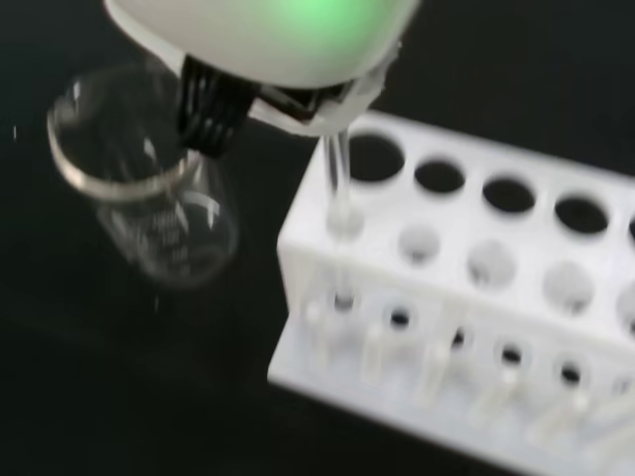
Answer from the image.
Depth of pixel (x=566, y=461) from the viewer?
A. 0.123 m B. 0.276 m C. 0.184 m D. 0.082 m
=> B
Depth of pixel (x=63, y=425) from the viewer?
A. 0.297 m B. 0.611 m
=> A
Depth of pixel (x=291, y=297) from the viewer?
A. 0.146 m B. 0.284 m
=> B
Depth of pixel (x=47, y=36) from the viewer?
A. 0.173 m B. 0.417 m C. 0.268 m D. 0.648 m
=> B
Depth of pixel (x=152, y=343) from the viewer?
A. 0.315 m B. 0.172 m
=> A
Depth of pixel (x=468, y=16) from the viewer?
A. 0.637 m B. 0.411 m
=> B
